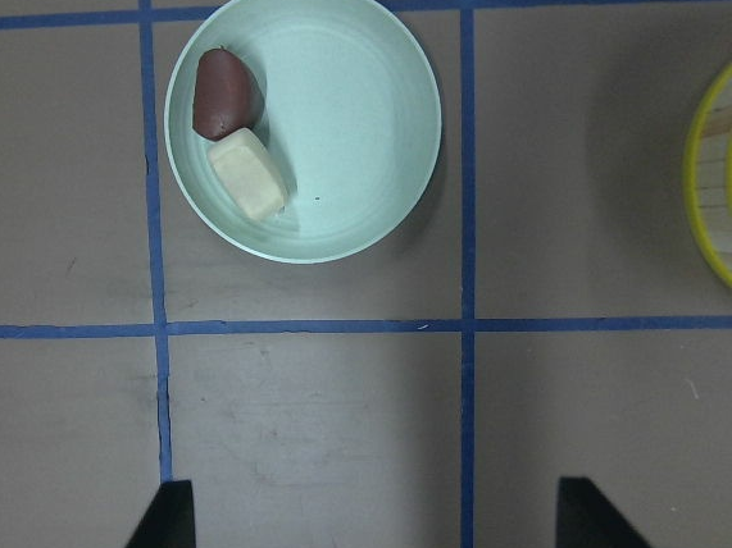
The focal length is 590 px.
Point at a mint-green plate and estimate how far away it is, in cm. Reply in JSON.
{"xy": [349, 127], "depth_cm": 44.6}
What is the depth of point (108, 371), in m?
0.478
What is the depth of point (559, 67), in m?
0.436
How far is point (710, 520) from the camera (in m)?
0.461
